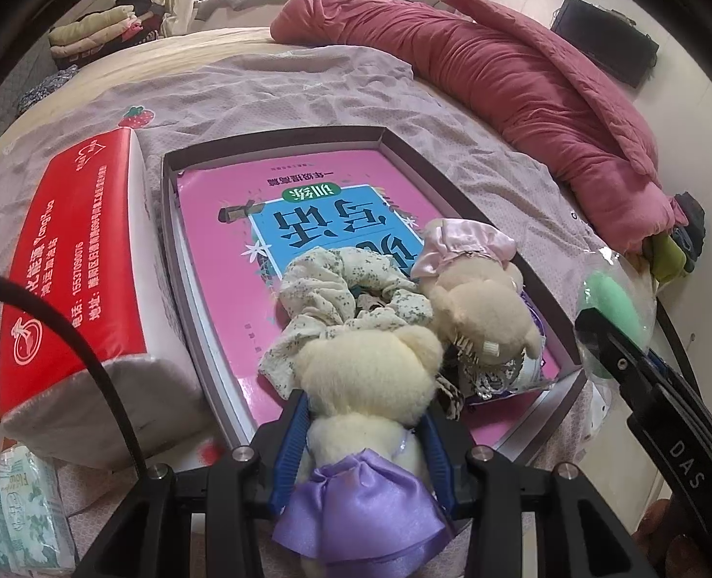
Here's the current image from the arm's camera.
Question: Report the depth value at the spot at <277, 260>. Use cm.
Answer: Estimated at 18.7 cm.

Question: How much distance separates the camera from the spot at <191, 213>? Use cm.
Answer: It's about 19.2 cm away.

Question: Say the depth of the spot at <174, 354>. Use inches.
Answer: Somewhere near 3.3 in.

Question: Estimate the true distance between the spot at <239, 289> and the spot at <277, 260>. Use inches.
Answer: The distance is about 1.3 in.

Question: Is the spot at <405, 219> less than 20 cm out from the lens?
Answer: no

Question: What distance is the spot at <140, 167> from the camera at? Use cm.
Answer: Its depth is about 13.2 cm.

